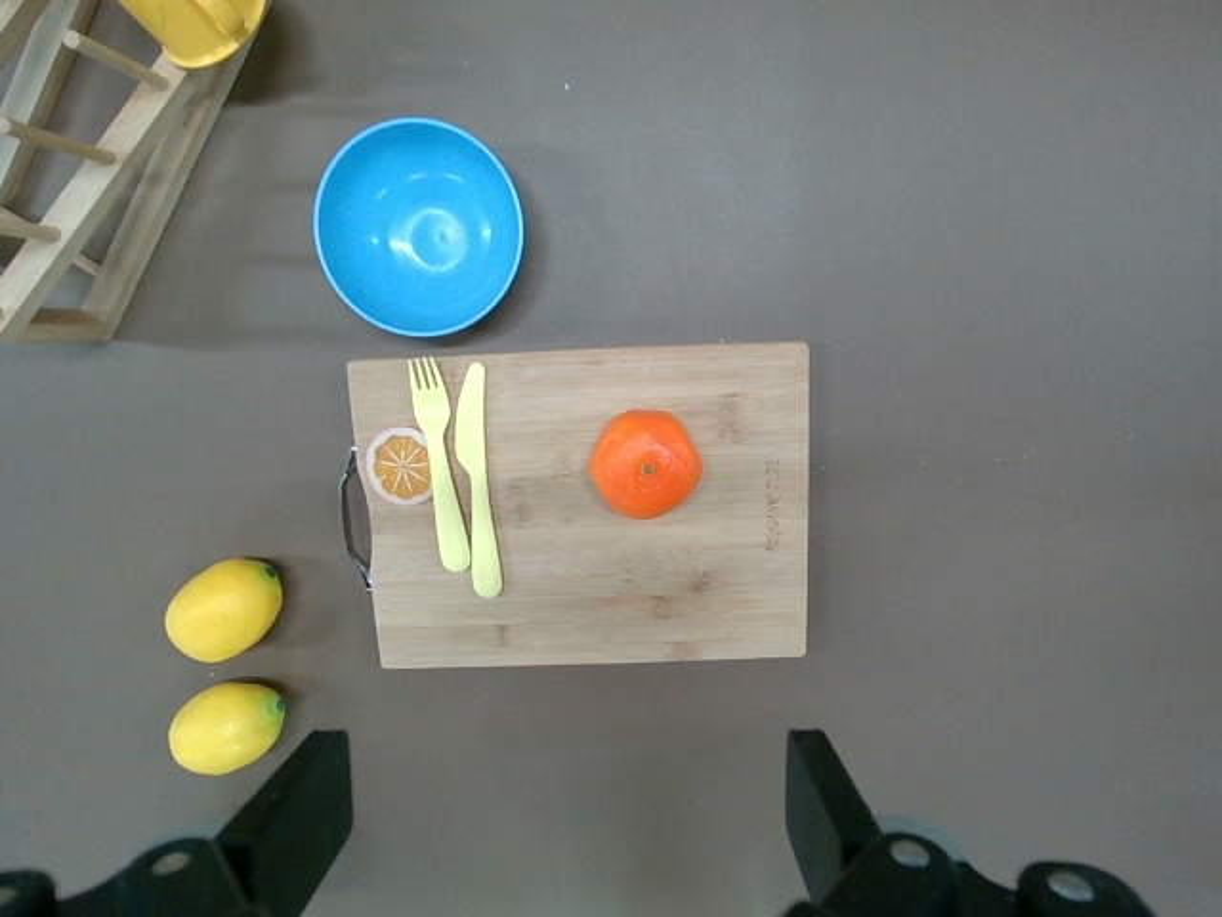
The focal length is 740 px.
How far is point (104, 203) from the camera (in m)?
0.46
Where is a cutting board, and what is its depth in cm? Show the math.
Location: (701, 581)
Opposite edges: (369, 516), (806, 498)
Size in the image = √((806 − 369)² + (516 − 498)²) = 437 px
Real size ≈ 32.3 cm
Depth = focal length × real size ÷ size in the image = 740 × 32.3 ÷ 437 = 54.7 cm
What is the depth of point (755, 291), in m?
0.53
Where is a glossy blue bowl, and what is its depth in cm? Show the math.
Location: (417, 209)
Opposite edges: (418, 119), (418, 335)
Size in the image = 335 − 119 = 216 px
Real size ≈ 13.4 cm
Depth = focal length × real size ÷ size in the image = 740 × 13.4 ÷ 216 = 45.9 cm
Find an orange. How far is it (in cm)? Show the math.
Location: (646, 467)
Opposite edges: (597, 488), (689, 437)
Size in the image = √((689 − 597)² + (488 − 437)²) = 105 px
Real size ≈ 7.0 cm
Depth = focal length × real size ÷ size in the image = 740 × 7.0 ÷ 105 = 49.3 cm
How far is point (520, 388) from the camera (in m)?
0.53
